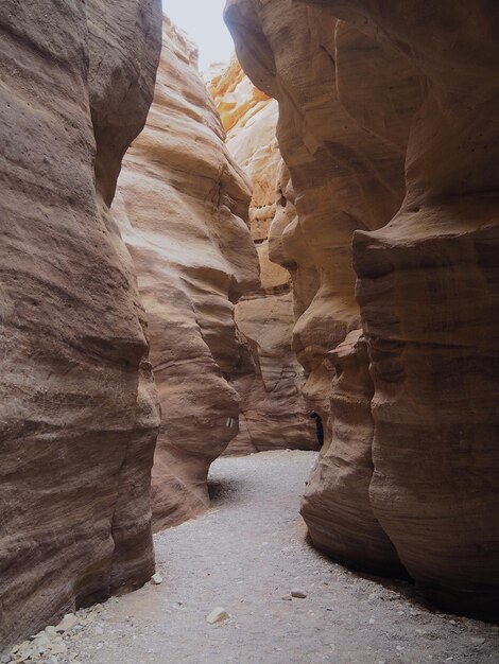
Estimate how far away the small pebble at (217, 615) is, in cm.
466.4
